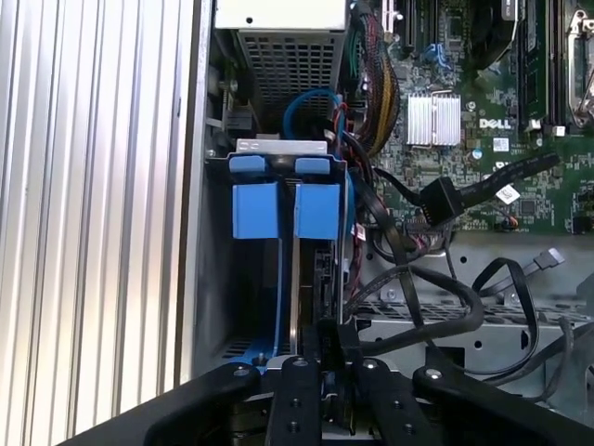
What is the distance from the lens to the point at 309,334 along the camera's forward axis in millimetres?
144

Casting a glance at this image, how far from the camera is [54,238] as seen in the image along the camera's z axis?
1.112 ft

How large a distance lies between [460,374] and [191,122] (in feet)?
0.477

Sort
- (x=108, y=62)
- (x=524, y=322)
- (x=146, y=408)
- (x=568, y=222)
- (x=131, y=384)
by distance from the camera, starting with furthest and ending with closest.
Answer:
(x=108, y=62), (x=131, y=384), (x=568, y=222), (x=524, y=322), (x=146, y=408)

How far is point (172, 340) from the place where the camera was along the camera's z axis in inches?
12.97

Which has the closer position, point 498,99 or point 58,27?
point 498,99

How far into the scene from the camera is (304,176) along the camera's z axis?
17.7 centimetres

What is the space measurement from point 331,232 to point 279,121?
130mm

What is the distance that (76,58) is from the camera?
351 millimetres

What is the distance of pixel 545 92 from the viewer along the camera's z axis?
0.280 meters

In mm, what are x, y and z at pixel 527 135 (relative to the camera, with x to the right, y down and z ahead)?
(195, -78, 308)

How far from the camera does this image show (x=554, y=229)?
305 millimetres

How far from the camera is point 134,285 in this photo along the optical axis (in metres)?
0.333

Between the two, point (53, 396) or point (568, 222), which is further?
point (53, 396)

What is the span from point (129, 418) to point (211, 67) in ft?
0.529

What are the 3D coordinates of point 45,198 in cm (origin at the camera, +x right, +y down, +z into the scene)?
(-23.7, -2.7, 34.2)

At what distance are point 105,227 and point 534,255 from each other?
1.254 feet

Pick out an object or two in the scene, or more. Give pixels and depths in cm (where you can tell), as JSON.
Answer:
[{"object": "disk", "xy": [317, 212], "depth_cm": 17.4}, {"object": "black cable connector", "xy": [438, 196]}, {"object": "finned heatsink", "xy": [434, 119], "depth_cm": 30.3}]
